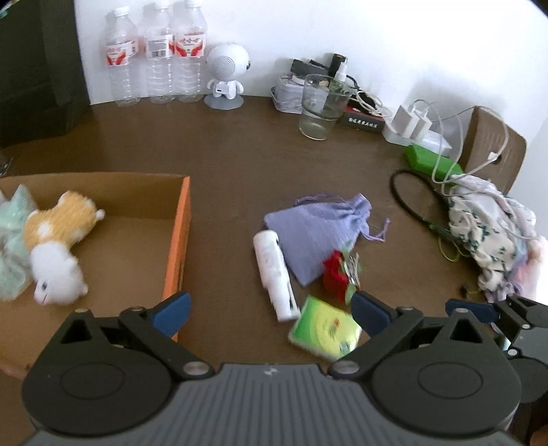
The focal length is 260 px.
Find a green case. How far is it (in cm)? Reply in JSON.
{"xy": [431, 161], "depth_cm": 45.8}
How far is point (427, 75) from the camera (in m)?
0.494
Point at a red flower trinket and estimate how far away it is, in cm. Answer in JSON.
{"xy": [338, 270], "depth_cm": 25.6}
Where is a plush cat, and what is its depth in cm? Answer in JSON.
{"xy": [58, 247], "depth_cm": 20.2}
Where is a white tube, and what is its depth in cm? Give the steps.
Position in the image: (274, 274)
Opposite edges: (261, 231), (287, 321)
Size in pixels = √((287 − 261)² + (321 − 231)²) = 94 px
Real size ≈ 10.1 cm
Depth = focal length × real size / size in pixels = 260 × 10.1 / 94 = 27.9 cm
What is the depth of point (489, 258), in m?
0.306
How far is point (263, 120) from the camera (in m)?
0.467
